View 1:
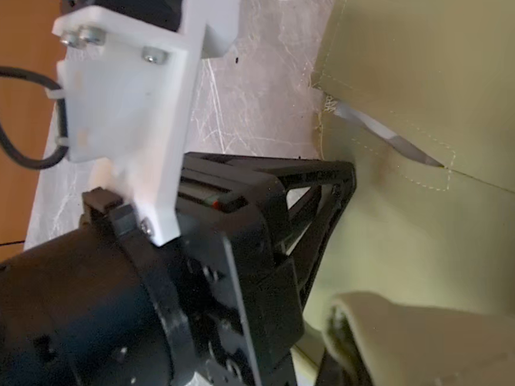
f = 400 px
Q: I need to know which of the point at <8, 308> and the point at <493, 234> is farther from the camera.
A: The point at <493, 234>
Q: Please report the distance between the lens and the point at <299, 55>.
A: 0.232 m
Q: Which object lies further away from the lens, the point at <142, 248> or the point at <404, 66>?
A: The point at <404, 66>
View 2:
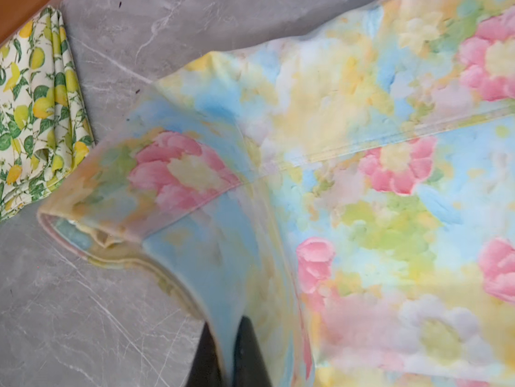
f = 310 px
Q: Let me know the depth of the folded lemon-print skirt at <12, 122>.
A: 0.322 m
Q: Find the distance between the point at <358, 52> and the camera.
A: 0.207 m
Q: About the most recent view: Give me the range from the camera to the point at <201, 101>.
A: 0.228 m
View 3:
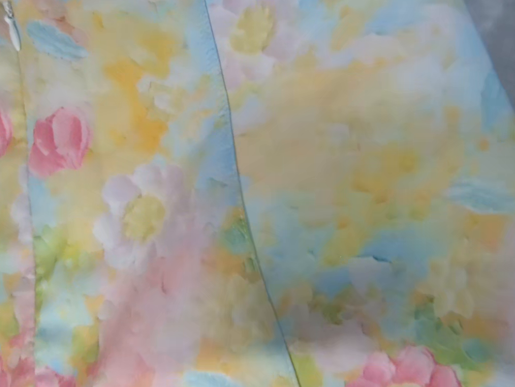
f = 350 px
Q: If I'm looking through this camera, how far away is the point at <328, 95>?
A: 0.160 m
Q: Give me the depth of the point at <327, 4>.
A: 0.167 m
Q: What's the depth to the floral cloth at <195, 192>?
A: 0.167 m
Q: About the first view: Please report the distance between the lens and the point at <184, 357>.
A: 0.135 m
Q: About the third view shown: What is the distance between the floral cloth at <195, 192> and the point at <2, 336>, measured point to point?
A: 0.113 m
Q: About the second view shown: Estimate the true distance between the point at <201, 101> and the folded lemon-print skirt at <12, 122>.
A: 0.254 m
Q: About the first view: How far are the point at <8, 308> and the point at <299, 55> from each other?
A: 0.172 m
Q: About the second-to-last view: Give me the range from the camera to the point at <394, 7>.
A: 0.197 m
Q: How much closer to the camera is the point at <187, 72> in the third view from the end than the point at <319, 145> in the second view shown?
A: 0.097 m
